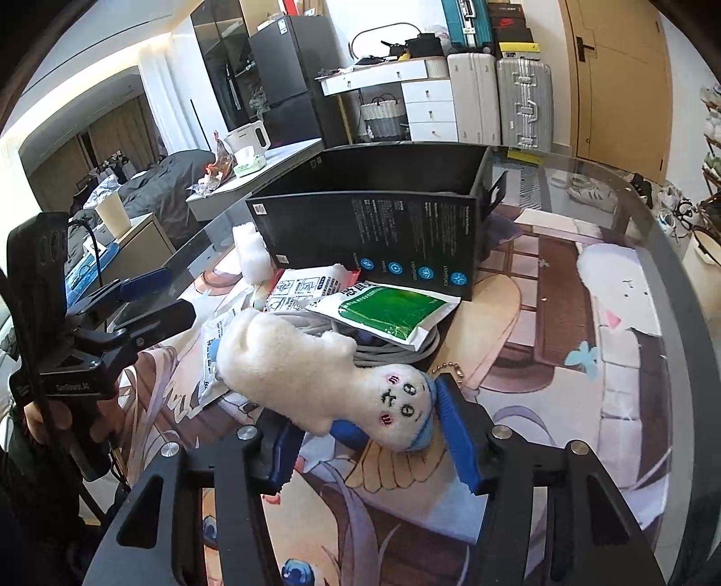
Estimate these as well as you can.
- Tell me the distance from the viewpoint to the black box at x=379, y=226. Answer in inches. Digits only.
= 6.4
